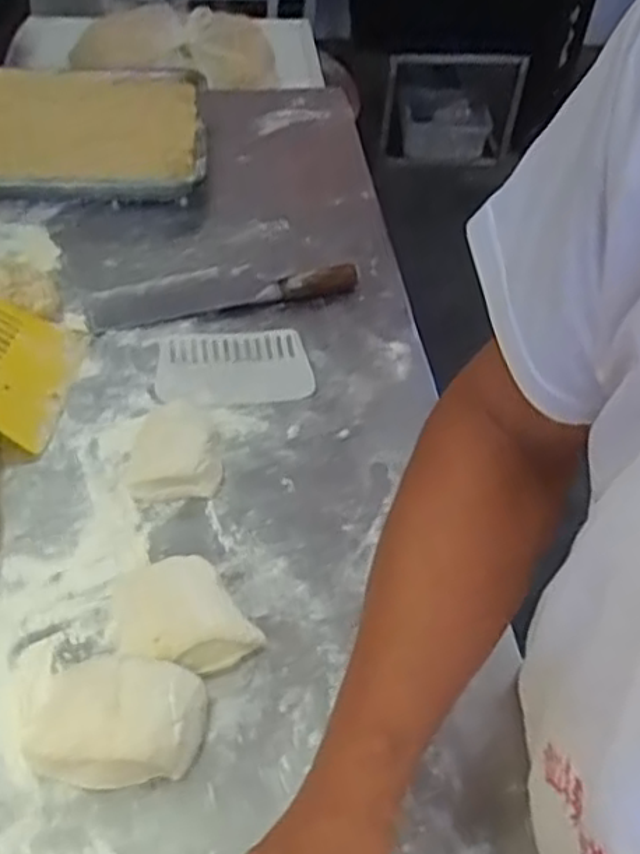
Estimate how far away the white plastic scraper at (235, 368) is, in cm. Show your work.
Endpoints: (154, 379), (313, 371)
Real size ≈ 17.2 cm
Size in pixels = √((313 − 154)² + (379 − 371)²) = 159 px
Focal length ≈ 840 px
Depth = focal length × real size / size in pixels = 840 × 17.2 / 159 = 90.9 cm
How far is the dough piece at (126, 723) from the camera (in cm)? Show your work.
Endpoints: (24, 726), (206, 726)
Real size ≈ 13.0 cm
Size in pixels = 206 − 24 = 182 px
Depth = focal length × real size / size in pixels = 840 × 13.0 / 182 = 60.0 cm
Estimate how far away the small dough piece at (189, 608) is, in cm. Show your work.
Endpoints: (113, 640), (266, 640)
Real size ≈ 12.3 cm
Size in pixels = 266 − 113 = 153 px
Depth = focal length × real size / size in pixels = 840 × 12.3 / 153 = 67.5 cm
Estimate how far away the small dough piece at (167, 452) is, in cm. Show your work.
Endpoints: (173, 402), (173, 501)
Real size ≈ 9.4 cm
Size in pixels = 501 − 402 = 99 px
Depth = focal length × real size / size in pixels = 840 × 9.4 / 99 = 79.8 cm
